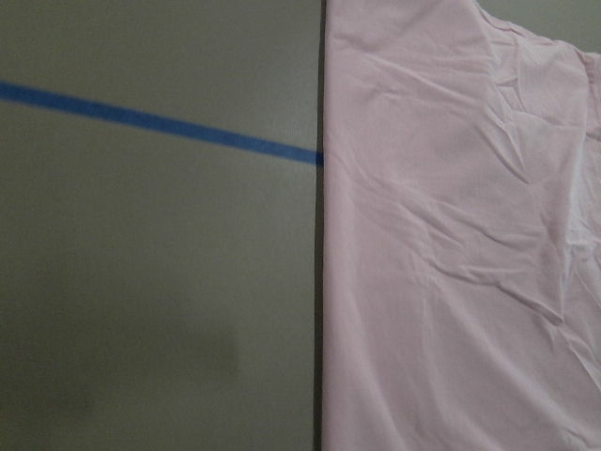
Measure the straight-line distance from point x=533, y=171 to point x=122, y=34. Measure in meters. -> Around 0.324 meters, point to point.
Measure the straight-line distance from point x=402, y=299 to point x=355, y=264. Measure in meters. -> Around 0.038 meters, point to point.
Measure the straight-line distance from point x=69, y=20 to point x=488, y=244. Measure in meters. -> Around 0.300 meters, point to point.
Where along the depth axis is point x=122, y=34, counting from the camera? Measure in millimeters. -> I'd say 244 millimeters.
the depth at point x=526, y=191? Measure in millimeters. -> Its depth is about 353 millimeters.
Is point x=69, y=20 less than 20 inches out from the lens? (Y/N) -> Y.
